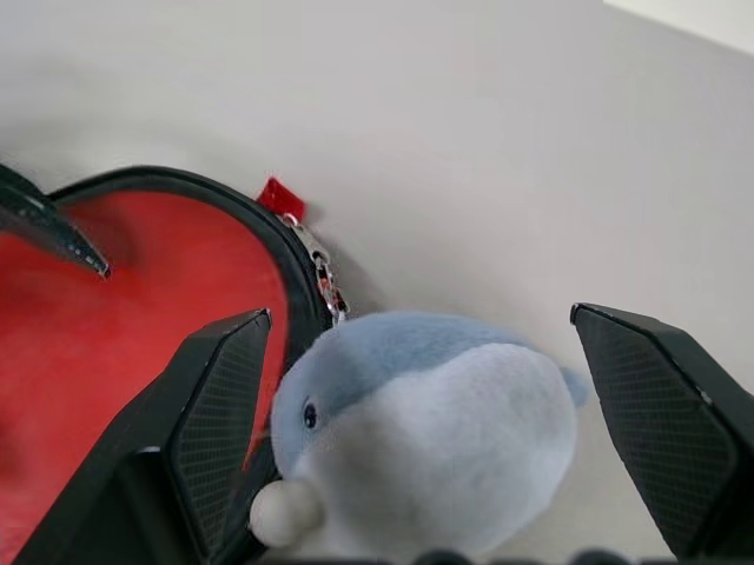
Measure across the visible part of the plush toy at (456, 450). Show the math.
True size: about 8.1 cm
Edge pixels: (272, 412), (564, 473)
Size in pixels = sqrt((564 - 272)^2 + (473 - 412)^2) = 298 px
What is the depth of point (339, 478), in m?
0.110
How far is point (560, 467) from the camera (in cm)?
11.6
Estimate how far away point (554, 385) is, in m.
0.119
